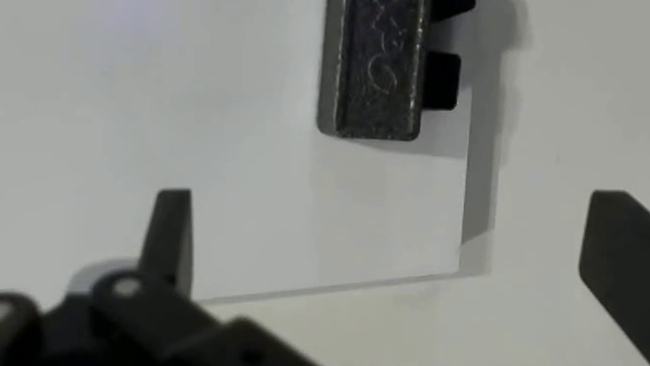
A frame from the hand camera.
Query: Between the board seen at [5, 24] and the duster seen at [387, 18], what's the distance?
Result: 18.9 cm.
Query: Estimate the camera's range to the duster seen at [387, 18].
Result: 37.9 cm.
Query: I need the actual distance from the point at [588, 240] to the point at [622, 55], not the on-screen one.
Result: 43.4 cm.
Query: Depth reading at the board seen at [5, 24]?
Result: 31.5 cm.
Query: In this picture, how far from the camera is the point at [588, 240]?
Result: 16.6 cm.
